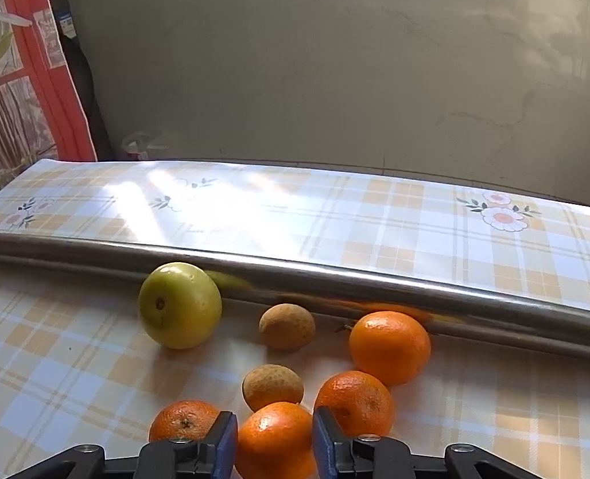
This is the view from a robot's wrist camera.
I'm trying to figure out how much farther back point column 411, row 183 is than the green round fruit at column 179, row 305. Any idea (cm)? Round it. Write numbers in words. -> Eighteen centimetres
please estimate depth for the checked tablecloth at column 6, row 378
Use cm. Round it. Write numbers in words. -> Twenty-four centimetres
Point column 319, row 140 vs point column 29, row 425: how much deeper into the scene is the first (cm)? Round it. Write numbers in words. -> One hundred twenty-nine centimetres
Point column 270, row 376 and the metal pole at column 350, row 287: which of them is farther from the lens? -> The metal pole at column 350, row 287
